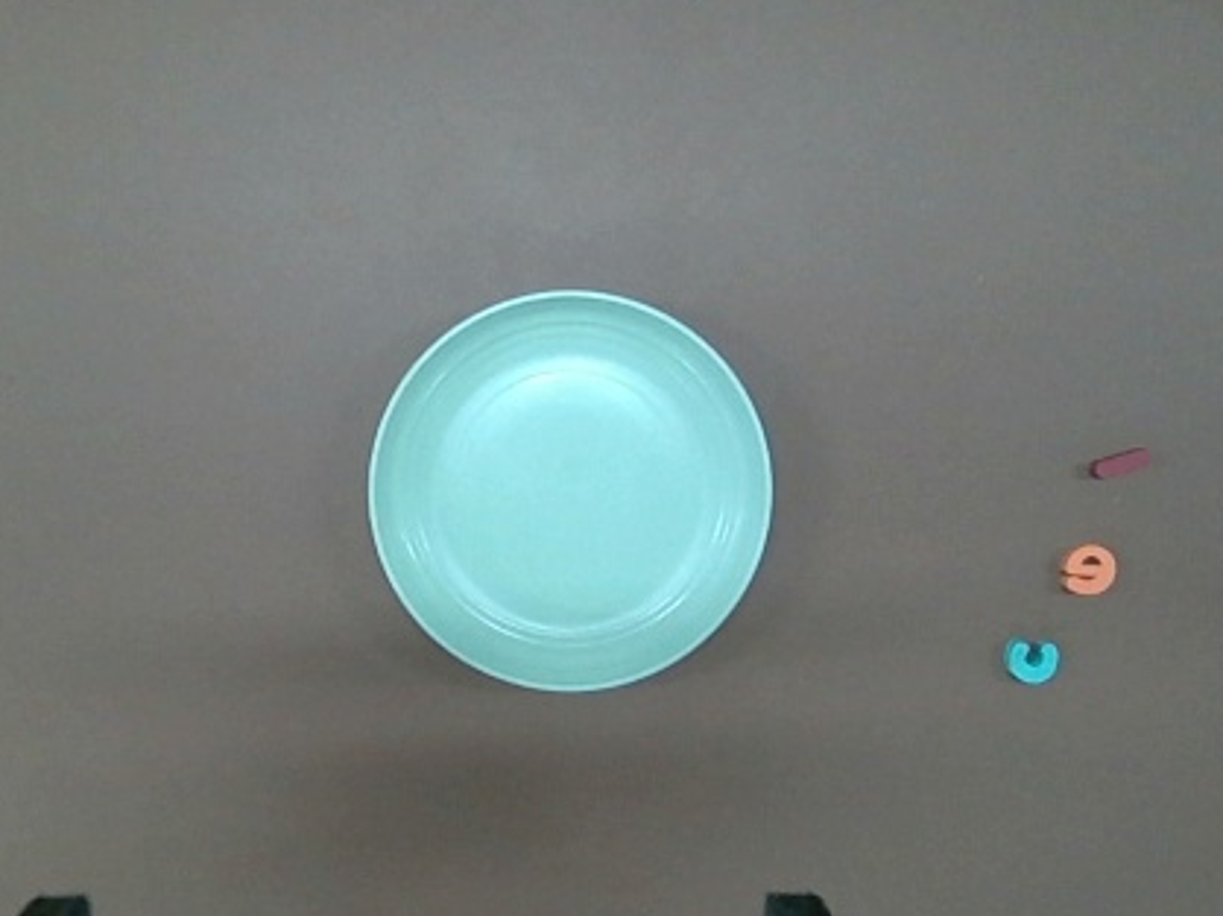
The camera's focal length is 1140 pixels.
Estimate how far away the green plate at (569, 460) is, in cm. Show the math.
Actual span ≈ 19.6 cm
Edges: (370, 491), (770, 491)
Span in pixels = 770 - 370 = 400 px
Distance from the camera = focal length × actual span / span in pixels = 1140 × 19.6 / 400 = 55.9 cm
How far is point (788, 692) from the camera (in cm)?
58.8
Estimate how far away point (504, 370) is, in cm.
56.7
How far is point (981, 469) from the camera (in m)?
0.57
